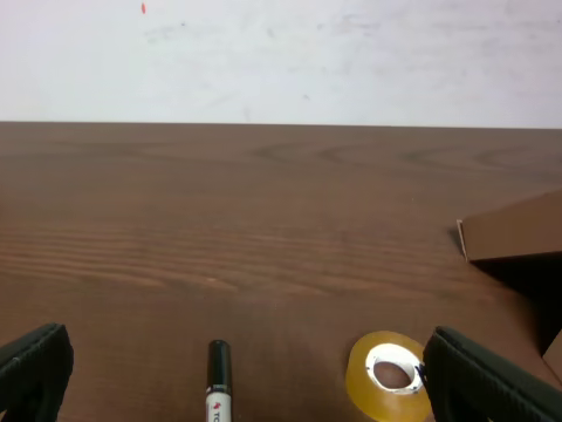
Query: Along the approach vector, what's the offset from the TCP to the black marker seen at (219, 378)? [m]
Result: roughly 0.097 metres
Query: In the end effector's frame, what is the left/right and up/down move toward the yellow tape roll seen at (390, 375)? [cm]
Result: right 9.8 centimetres and down 13.6 centimetres
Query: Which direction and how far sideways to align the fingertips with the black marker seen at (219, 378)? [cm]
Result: left 1.5 centimetres
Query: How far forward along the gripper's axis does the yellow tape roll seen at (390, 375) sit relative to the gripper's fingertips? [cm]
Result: roughly 10.7 centimetres
